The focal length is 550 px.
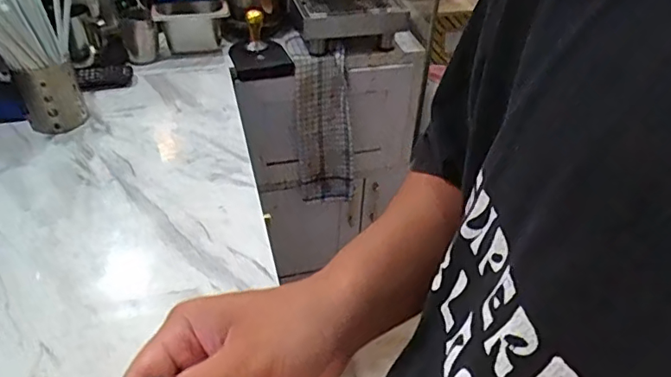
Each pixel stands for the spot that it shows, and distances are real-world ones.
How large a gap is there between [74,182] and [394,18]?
0.763 meters

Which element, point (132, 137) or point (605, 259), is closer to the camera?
point (605, 259)

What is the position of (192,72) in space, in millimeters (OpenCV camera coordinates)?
(-312, -254, 1199)

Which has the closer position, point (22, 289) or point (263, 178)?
point (22, 289)

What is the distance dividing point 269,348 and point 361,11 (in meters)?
1.042

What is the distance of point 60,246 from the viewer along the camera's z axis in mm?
788

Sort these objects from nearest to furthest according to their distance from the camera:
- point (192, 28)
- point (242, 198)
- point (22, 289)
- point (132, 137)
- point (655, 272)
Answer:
1. point (655, 272)
2. point (22, 289)
3. point (242, 198)
4. point (132, 137)
5. point (192, 28)

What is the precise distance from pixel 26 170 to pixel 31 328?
36.1cm

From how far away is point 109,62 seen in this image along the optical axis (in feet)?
4.033

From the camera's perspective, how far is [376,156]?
1434 mm

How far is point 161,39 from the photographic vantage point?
3.911ft

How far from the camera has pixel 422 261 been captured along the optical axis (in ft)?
1.187

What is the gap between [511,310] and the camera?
9.29 inches

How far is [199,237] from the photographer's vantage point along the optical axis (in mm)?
802

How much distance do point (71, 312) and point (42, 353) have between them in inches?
2.39

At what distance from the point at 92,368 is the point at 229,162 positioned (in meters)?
0.403

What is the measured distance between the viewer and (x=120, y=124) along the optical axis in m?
1.024

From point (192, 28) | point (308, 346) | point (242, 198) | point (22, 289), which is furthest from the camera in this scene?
point (192, 28)

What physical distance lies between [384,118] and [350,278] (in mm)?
1075

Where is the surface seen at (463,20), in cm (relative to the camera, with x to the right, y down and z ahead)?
(34.5, -45.2, 147.9)

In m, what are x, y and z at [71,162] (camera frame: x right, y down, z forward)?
(-0.447, -0.045, 0.931)

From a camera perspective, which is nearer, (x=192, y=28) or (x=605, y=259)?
(x=605, y=259)

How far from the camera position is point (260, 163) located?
1333 mm
